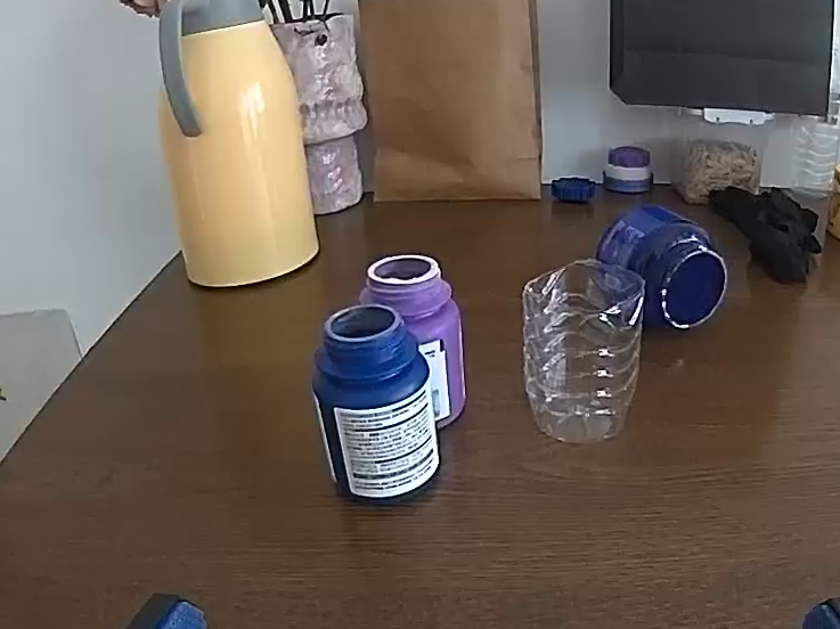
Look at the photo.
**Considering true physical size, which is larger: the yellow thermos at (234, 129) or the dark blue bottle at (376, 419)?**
yellow thermos

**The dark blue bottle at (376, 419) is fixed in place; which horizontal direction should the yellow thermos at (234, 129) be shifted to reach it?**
right

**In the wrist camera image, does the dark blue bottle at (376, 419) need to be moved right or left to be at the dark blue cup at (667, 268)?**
right

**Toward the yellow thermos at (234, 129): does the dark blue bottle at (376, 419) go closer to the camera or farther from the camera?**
farther

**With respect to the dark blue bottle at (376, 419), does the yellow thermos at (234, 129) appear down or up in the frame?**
up

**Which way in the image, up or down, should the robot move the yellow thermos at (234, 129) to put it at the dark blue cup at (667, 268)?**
down

